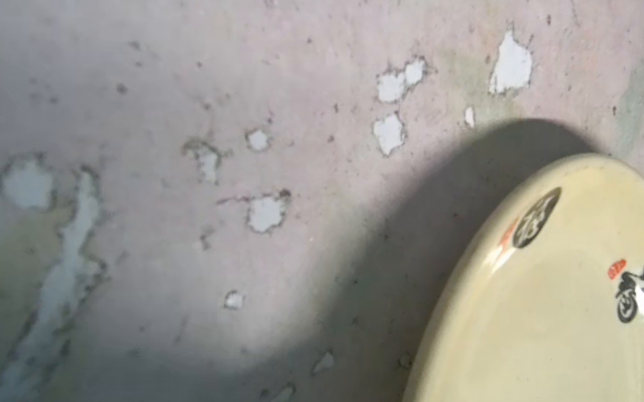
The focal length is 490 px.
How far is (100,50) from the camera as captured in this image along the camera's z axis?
0.245 feet

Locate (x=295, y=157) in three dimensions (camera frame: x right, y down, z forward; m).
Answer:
(-0.004, -0.007, 0.092)

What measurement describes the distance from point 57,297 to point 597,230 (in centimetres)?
12.6

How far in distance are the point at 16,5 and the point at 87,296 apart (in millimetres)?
38

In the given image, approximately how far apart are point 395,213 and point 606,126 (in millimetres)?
88

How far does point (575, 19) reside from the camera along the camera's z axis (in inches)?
5.13

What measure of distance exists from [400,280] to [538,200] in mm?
35

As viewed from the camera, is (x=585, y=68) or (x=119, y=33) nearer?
(x=119, y=33)

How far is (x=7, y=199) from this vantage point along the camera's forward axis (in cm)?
7.2

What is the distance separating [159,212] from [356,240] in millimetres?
38

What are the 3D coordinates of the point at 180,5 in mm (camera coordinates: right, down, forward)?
(-21, -28, 79)

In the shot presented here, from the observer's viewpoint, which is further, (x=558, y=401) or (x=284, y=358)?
(x=558, y=401)

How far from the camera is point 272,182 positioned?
0.295 feet

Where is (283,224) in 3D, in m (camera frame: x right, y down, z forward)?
(-0.006, 0.004, 0.092)

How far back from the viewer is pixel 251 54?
85mm

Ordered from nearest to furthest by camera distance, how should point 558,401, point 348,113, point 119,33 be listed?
point 119,33
point 348,113
point 558,401

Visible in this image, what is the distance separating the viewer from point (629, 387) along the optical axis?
0.502ft

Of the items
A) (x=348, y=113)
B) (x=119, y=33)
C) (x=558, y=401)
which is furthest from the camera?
(x=558, y=401)

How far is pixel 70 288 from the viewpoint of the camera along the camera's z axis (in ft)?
0.25

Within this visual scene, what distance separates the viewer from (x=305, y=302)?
0.10 metres

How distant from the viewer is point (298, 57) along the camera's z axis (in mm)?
90

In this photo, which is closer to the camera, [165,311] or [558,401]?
[165,311]
